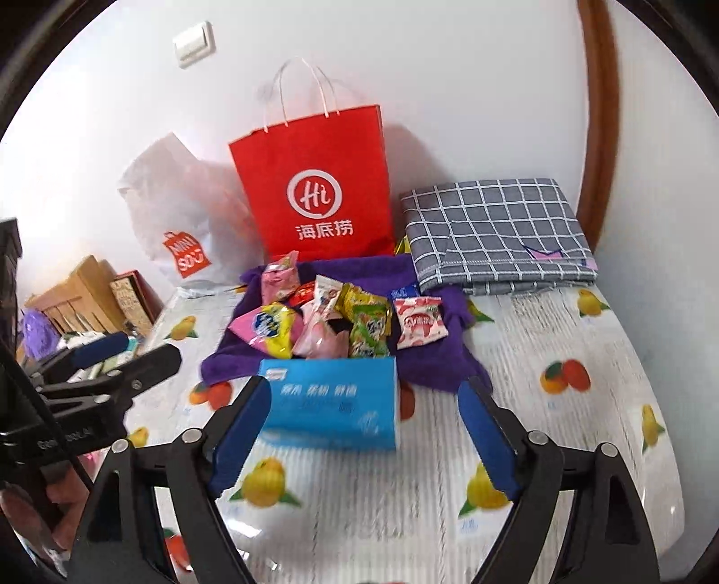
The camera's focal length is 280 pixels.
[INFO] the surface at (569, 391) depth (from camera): 26.8cm.
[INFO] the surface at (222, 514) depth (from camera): 21.7cm.
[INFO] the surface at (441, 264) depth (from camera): 38.7cm.
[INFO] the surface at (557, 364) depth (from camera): 30.0cm.
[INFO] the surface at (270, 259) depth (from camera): 51.7cm.
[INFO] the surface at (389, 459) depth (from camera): 26.2cm.
